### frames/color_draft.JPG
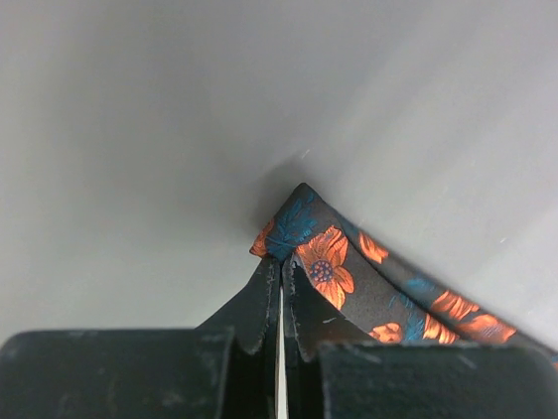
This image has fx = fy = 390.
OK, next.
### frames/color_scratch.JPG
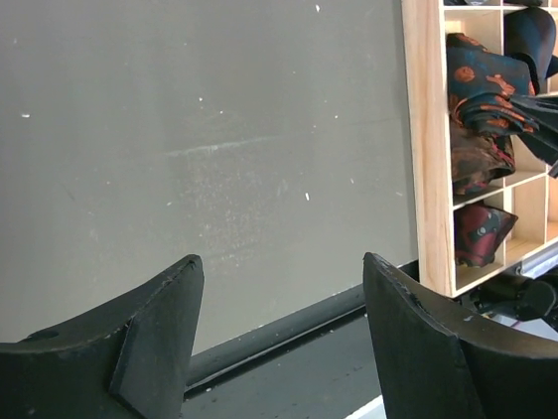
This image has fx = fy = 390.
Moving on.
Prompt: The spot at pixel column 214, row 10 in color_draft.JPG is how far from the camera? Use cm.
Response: The range from the camera to the spot at pixel column 214, row 10 in color_draft.JPG is 11.3 cm.

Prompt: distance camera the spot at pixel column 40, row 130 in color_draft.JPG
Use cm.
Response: The depth of the spot at pixel column 40, row 130 in color_draft.JPG is 11.8 cm.

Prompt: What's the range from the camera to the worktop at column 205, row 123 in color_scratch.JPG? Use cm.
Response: The worktop at column 205, row 123 in color_scratch.JPG lies at roughly 33.7 cm from the camera.

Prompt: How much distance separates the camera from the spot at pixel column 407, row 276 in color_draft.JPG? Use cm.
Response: The camera sees the spot at pixel column 407, row 276 in color_draft.JPG at a depth of 18.4 cm.

